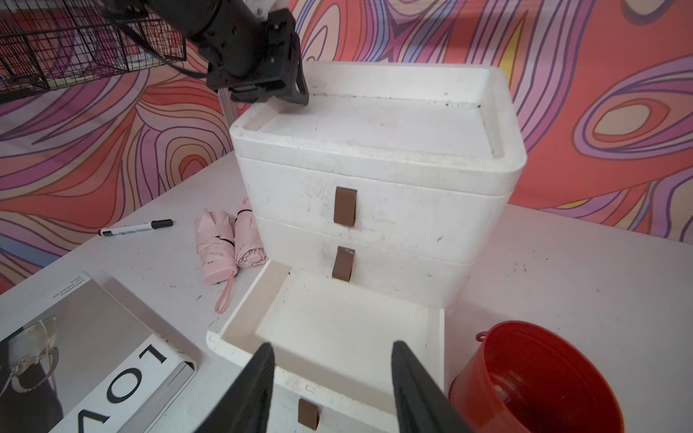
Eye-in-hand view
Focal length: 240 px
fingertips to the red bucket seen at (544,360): 20.7 cm right, 14.0 cm down and 9.5 cm forward
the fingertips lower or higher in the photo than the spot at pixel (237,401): higher
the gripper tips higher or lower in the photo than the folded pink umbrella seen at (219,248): lower
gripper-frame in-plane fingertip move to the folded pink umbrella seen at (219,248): 20.8 cm left and 15.4 cm down
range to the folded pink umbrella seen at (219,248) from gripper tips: 39.6 cm
